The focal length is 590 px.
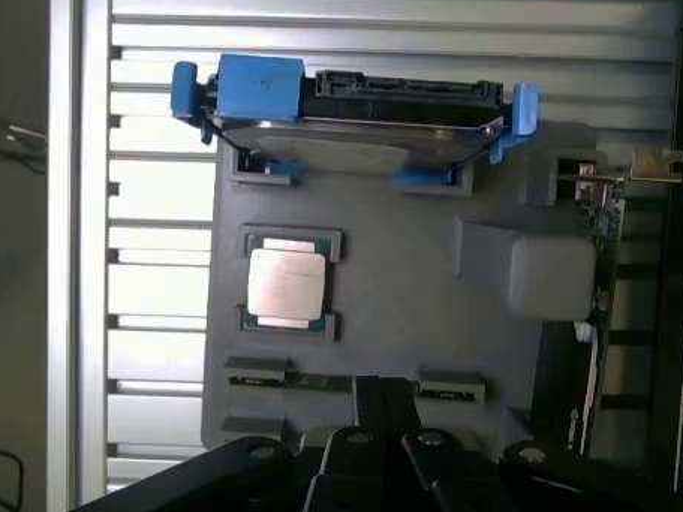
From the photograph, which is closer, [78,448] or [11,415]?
[78,448]

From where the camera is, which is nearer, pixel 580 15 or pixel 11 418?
pixel 580 15

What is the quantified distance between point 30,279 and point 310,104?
47.39 inches

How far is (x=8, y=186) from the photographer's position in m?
1.19

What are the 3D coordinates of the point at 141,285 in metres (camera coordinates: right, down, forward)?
(-0.121, 0.018, 0.354)

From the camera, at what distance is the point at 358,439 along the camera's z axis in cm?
11.1

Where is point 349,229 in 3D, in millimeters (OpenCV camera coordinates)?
(5, -15, 340)

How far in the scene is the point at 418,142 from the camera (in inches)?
8.09

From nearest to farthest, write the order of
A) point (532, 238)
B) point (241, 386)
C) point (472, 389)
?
point (532, 238) < point (472, 389) < point (241, 386)

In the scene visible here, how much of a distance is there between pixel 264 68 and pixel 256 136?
0.04 meters

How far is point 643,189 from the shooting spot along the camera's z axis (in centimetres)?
34.6

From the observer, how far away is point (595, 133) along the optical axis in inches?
13.37

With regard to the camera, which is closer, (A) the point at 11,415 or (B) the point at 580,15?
(B) the point at 580,15

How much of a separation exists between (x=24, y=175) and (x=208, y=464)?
1.27 metres

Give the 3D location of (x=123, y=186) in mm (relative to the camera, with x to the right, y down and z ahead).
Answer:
(-131, -42, 351)

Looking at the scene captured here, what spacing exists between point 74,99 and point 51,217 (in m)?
0.07

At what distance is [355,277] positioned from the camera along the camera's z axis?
34.3 centimetres

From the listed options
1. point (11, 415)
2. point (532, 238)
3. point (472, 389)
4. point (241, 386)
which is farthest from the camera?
point (11, 415)

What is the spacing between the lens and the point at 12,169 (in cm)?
118.6

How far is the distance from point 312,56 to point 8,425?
48.42 inches

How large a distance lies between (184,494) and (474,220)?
27.2 centimetres

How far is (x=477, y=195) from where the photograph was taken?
0.34 meters

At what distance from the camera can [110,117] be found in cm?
34.8
